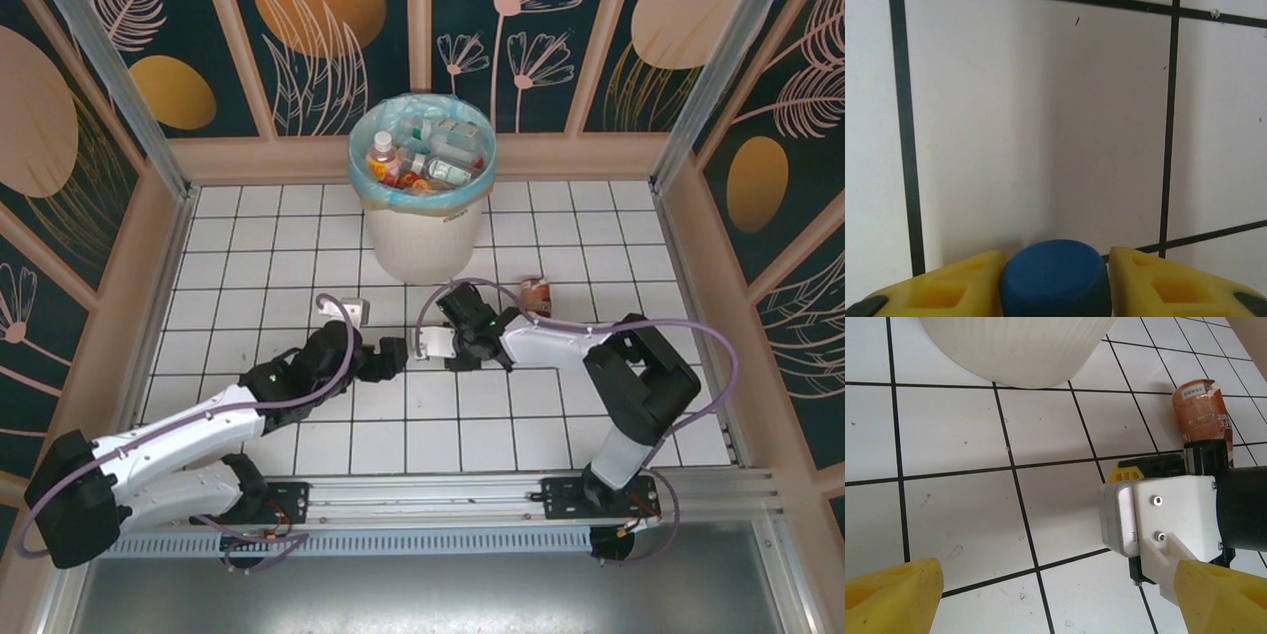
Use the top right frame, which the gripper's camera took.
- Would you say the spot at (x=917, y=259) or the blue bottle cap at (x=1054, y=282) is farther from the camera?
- The spot at (x=917, y=259) is deeper.
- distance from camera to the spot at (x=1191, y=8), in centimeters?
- Its depth is about 12.0 cm.
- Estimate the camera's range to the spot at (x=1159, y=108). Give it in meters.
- Roughly 0.121 m from the viewpoint.
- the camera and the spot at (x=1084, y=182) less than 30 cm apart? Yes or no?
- yes
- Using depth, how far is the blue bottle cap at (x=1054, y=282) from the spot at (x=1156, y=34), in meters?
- Roughly 0.098 m in a straight line.
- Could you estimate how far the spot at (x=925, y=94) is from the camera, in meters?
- Maybe 0.088 m.
